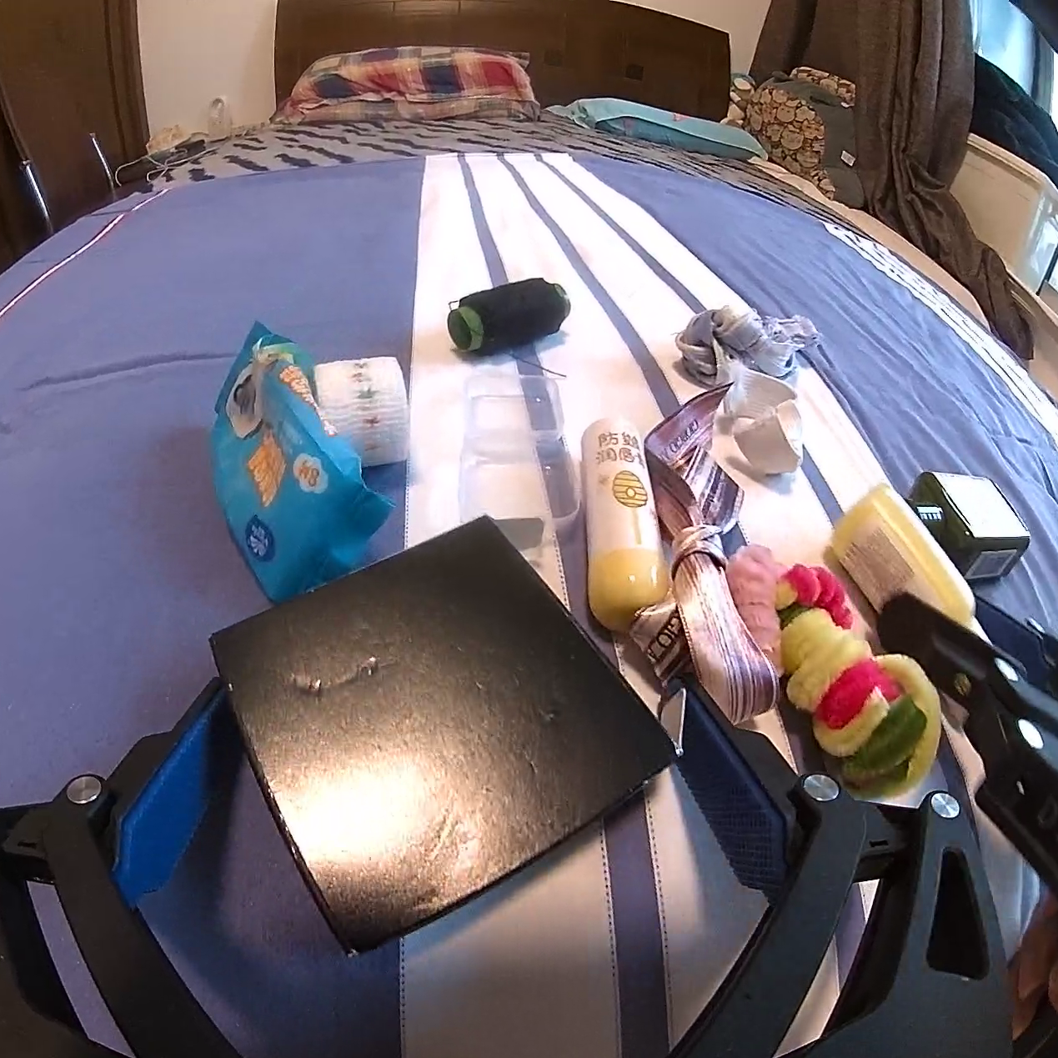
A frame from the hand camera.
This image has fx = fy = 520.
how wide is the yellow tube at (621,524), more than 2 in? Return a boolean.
false

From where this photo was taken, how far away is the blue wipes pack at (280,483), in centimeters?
11.8 cm

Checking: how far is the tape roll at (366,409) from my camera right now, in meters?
0.137 m

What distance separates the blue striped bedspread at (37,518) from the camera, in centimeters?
14.5 cm

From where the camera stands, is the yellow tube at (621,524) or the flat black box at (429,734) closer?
the flat black box

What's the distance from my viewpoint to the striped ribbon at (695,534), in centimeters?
12.1 cm

